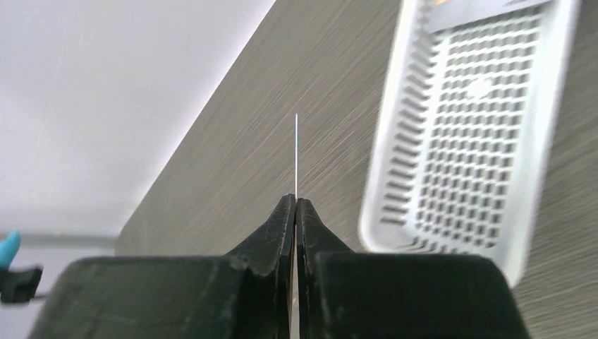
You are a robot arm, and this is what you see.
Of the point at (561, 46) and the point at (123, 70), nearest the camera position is the point at (561, 46).
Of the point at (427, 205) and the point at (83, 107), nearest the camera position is the point at (427, 205).
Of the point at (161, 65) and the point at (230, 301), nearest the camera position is the point at (230, 301).
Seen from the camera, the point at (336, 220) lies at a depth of thirty centimetres.
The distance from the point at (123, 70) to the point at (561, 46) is fifty-nine centimetres.
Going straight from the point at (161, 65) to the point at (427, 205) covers fifty centimetres.
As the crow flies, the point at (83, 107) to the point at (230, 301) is sixty-eight centimetres.
